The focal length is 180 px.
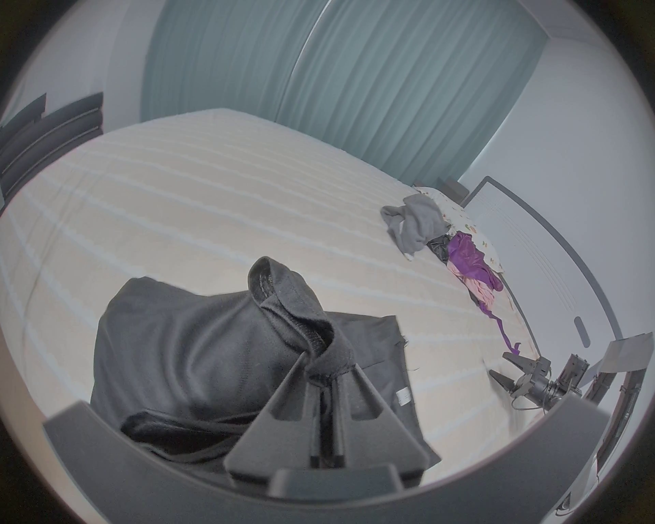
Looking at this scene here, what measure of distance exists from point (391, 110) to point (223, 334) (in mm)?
1661

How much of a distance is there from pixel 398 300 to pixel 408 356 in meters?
0.103

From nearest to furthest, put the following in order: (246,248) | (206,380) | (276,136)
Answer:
1. (206,380)
2. (246,248)
3. (276,136)

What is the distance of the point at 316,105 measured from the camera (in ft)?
3.563

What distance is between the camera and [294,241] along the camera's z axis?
29.2 centimetres

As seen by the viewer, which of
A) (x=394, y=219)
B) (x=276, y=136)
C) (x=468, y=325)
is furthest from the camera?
(x=276, y=136)

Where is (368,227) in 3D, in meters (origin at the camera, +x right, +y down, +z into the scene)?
(0.106, -0.089, 0.436)

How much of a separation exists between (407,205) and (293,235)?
35.8 centimetres

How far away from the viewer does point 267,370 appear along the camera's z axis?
0.419 feet

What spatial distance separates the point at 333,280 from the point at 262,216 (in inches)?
6.66

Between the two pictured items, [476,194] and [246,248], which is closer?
[246,248]

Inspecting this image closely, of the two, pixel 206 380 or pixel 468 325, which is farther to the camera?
pixel 468 325

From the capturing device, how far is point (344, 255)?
324 millimetres

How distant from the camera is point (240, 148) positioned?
0.458 m

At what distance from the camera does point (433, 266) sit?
46.1cm

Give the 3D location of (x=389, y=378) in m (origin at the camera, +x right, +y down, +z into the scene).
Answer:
(0.075, 0.138, 0.180)

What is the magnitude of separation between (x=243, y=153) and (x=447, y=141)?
163.7 cm

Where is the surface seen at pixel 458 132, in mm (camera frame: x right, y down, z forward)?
(1119, -1104, 1069)

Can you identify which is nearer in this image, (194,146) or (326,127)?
(194,146)

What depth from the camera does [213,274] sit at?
0.196m

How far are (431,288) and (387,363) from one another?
25.9 cm

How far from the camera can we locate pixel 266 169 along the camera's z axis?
425 millimetres

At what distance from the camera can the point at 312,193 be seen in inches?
17.00
